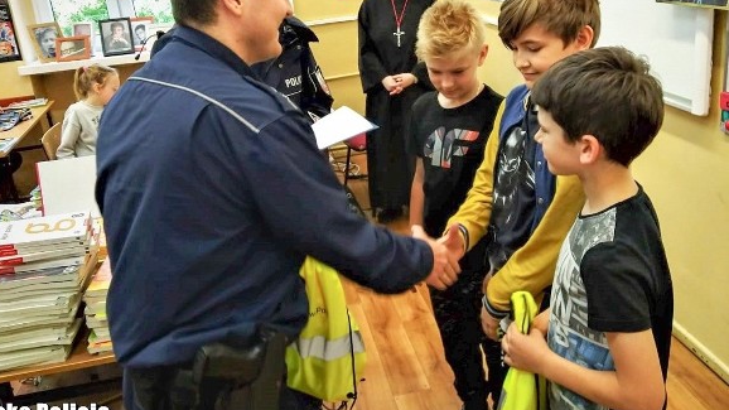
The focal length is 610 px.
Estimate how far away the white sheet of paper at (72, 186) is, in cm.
227.3
